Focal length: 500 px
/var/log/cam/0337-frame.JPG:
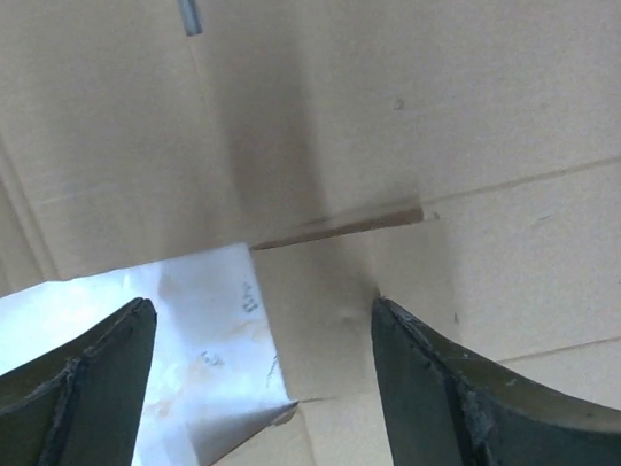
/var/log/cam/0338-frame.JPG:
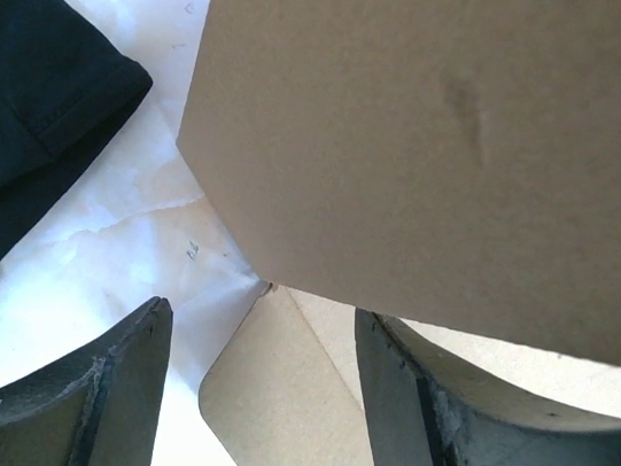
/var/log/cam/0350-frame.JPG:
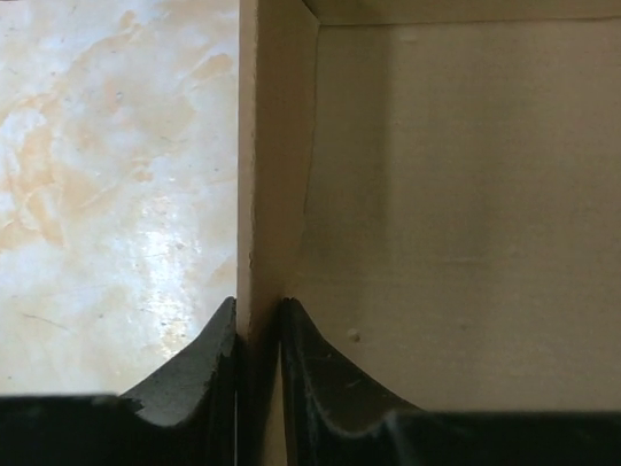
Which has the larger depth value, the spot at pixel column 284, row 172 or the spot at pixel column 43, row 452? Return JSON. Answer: {"value": "spot at pixel column 284, row 172"}
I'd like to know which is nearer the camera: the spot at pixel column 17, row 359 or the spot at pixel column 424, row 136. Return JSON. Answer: {"value": "spot at pixel column 424, row 136"}
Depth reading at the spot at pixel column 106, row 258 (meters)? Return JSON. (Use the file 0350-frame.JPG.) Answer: {"value_m": 0.178}
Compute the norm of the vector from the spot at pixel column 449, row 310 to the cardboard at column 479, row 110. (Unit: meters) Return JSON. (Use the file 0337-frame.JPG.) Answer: {"value_m": 0.062}
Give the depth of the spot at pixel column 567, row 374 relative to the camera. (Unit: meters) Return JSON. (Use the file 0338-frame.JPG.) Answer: {"value_m": 0.247}
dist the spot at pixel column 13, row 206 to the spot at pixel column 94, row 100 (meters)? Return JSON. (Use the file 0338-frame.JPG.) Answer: {"value_m": 0.044}
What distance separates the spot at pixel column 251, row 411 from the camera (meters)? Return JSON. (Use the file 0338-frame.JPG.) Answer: {"value_m": 0.195}
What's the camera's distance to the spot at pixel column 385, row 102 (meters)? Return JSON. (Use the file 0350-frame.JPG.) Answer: {"value_m": 0.158}
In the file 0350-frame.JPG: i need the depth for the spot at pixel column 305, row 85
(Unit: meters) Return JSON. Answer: {"value_m": 0.149}
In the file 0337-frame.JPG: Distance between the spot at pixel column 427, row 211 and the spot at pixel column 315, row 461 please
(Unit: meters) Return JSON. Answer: {"value_m": 0.098}
